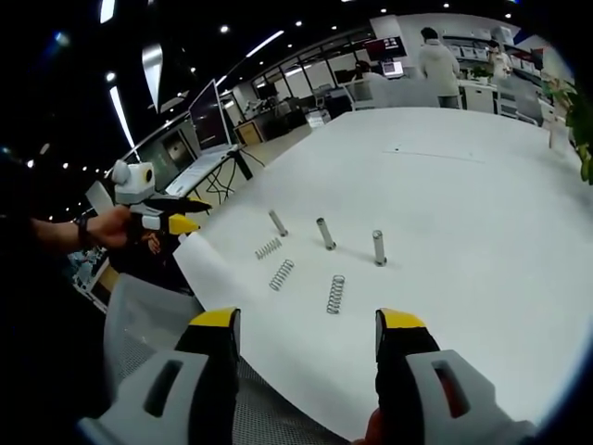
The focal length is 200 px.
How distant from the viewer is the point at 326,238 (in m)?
0.298

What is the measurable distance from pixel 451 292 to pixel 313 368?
0.188 meters

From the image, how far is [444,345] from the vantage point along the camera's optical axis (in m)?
0.141

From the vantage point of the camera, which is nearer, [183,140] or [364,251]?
[364,251]

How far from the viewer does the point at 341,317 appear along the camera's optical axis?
0.727 feet

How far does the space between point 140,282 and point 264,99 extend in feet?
18.889

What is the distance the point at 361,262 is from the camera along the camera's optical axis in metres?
0.270

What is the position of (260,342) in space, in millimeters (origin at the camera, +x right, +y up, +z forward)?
(-59, -158, 230)

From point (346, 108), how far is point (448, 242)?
465.3cm

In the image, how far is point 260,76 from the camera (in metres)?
4.354

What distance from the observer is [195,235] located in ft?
1.802

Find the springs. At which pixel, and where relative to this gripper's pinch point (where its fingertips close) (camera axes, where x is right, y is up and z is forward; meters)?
(335, 294), offset (0.038, -0.028, 0.123)

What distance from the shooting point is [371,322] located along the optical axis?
0.202 meters

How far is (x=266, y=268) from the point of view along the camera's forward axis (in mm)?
334

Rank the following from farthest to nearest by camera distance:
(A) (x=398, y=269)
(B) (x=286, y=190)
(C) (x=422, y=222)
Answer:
(B) (x=286, y=190) → (C) (x=422, y=222) → (A) (x=398, y=269)

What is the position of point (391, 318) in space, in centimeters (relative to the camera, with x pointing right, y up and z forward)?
(4.6, -4.8, 8.8)

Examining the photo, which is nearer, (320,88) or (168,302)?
(168,302)

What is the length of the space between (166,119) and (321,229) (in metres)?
6.253
